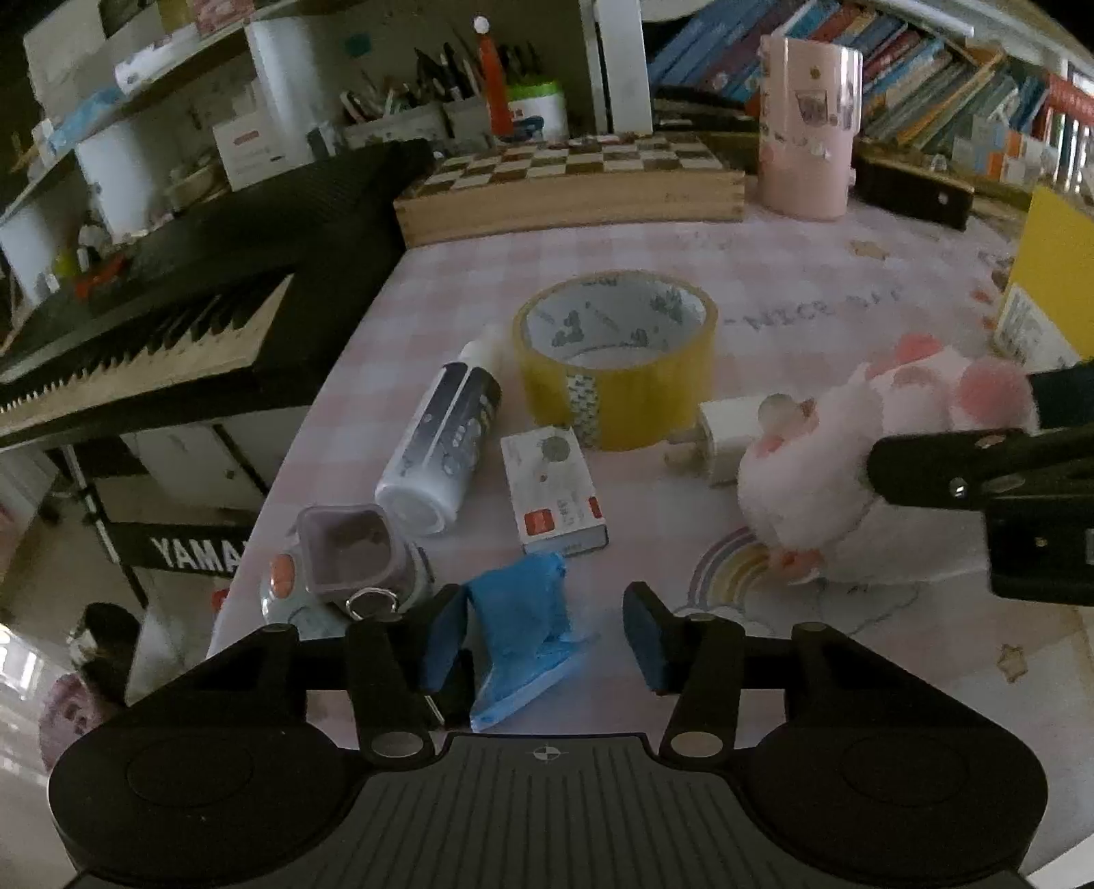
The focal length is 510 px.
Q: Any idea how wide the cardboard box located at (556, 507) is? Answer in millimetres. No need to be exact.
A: 30 mm
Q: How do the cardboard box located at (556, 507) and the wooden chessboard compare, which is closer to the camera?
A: the cardboard box
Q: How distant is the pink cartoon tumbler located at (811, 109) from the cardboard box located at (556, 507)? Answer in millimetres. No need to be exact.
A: 378 mm
